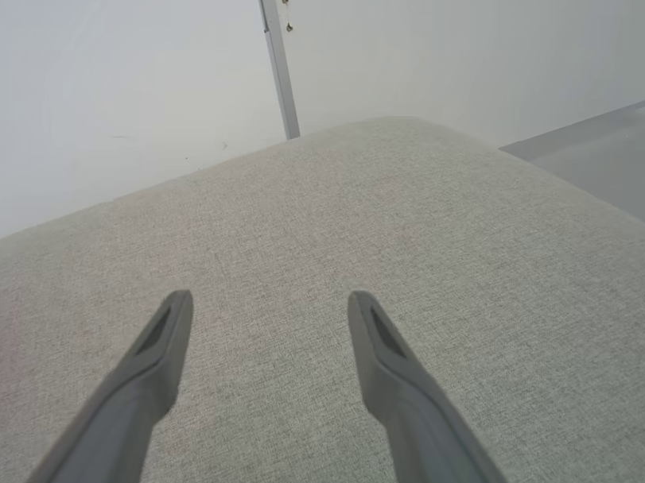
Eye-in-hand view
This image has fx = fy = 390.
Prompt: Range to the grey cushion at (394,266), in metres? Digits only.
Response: 0.261

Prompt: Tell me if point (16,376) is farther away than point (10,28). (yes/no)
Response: No

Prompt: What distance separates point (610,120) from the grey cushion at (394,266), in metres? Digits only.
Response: 1.101

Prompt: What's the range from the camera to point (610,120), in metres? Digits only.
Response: 1.072

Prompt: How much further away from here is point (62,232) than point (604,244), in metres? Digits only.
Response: 0.090

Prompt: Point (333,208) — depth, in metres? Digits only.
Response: 0.321

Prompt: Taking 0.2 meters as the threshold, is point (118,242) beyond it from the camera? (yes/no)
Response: Yes

